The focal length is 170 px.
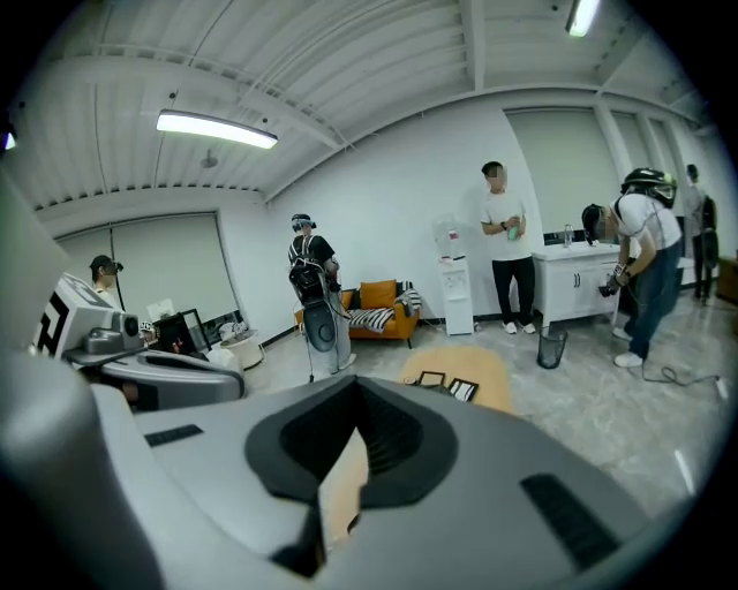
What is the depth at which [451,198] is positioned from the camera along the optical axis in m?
1.629

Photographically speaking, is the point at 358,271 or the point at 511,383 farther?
the point at 358,271

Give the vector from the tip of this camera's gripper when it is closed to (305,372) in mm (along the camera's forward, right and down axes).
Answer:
(1684, -652, 812)

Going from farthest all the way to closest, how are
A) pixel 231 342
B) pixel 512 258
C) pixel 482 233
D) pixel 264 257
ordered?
pixel 264 257 → pixel 231 342 → pixel 482 233 → pixel 512 258

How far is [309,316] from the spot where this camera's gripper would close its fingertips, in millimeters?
1420

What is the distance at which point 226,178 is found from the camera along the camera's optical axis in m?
1.952

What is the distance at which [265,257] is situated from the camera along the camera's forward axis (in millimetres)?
2961

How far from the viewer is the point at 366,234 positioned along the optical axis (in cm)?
221.0

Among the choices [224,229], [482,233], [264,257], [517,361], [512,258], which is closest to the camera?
[517,361]

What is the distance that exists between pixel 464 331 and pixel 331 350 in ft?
4.482

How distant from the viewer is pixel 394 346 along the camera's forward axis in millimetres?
1845

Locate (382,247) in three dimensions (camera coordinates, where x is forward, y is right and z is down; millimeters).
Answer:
(2151, 230, -613)

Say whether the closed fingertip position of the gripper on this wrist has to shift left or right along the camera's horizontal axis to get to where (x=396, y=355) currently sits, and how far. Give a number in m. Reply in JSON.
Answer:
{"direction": "right", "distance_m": 0.329}

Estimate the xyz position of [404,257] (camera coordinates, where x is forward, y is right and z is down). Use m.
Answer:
(2.055, 0.487, -0.461)

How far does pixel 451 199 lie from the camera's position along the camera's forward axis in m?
1.632

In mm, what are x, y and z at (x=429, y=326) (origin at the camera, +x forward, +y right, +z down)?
(2060, 811, 390)

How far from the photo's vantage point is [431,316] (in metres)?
2.067

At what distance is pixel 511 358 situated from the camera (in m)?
1.113

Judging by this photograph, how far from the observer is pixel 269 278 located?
9.823 ft

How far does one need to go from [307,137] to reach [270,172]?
3.057 ft

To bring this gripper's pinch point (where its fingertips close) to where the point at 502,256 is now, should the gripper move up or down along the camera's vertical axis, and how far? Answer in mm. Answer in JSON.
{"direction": "up", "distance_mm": 407}

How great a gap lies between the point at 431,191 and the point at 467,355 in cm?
174.5

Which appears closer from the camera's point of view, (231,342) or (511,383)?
(511,383)

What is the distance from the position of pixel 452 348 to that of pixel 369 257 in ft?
5.416

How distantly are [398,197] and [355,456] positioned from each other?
2.284 meters

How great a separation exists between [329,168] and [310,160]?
335mm

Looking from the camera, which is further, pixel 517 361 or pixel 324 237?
pixel 324 237
